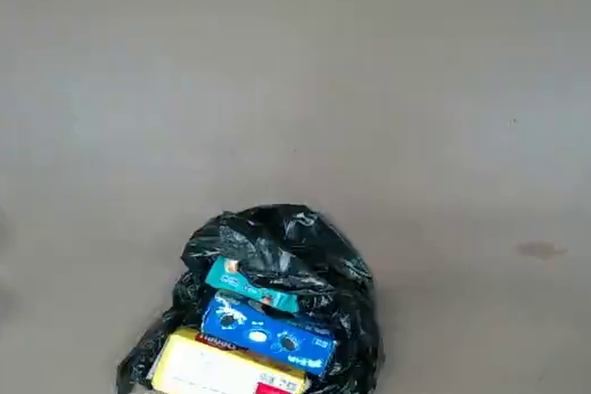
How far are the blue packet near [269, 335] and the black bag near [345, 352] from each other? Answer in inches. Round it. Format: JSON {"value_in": 5}
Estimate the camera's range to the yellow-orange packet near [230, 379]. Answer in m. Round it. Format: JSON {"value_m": 0.63}
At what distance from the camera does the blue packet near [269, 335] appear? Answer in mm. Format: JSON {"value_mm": 591}
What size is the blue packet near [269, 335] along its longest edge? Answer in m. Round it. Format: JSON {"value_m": 0.18}
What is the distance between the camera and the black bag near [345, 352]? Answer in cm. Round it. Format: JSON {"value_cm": 64}
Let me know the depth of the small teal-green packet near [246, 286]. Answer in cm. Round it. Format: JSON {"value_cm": 56}
